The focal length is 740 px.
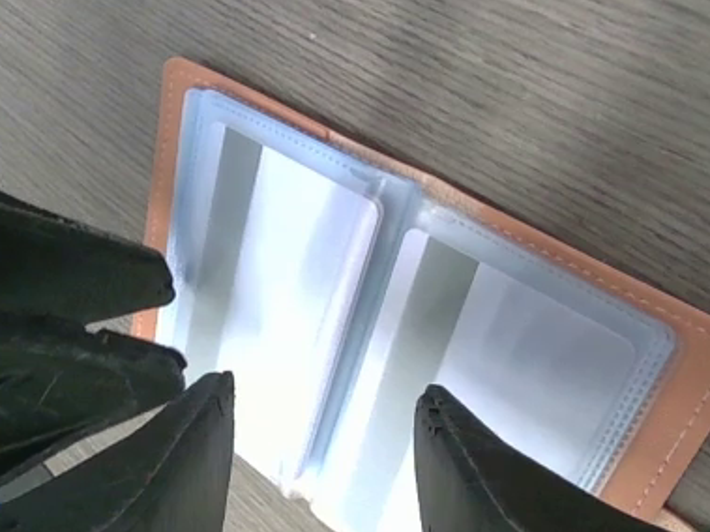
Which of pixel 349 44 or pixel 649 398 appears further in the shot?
pixel 349 44

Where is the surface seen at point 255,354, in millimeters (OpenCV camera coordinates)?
(-28, 25, 203)

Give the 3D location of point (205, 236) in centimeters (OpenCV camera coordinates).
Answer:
(-4.2, -0.8, 20.6)

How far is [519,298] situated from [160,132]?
119 millimetres

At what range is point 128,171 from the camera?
0.233 metres

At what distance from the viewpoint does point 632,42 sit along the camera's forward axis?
13.4 cm

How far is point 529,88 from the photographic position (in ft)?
0.483

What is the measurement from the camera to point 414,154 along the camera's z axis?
16.7 centimetres

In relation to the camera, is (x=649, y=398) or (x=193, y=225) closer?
(x=649, y=398)

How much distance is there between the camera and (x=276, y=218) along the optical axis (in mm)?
186

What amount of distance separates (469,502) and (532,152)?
0.274ft

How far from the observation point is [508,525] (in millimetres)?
74

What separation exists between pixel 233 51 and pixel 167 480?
0.435 feet

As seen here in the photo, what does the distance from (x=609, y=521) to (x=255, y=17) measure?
0.495 feet

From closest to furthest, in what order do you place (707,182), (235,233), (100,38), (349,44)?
(707,182) < (349,44) < (235,233) < (100,38)

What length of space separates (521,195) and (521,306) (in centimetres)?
2.3

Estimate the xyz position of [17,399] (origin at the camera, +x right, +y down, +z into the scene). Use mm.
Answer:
(-74, 29, 156)

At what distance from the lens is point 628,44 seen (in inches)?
5.28

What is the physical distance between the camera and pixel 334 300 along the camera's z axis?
0.179m

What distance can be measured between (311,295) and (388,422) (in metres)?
0.037

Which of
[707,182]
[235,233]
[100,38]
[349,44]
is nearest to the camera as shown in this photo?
[707,182]

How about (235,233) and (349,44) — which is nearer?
(349,44)

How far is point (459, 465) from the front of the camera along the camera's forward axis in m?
0.096
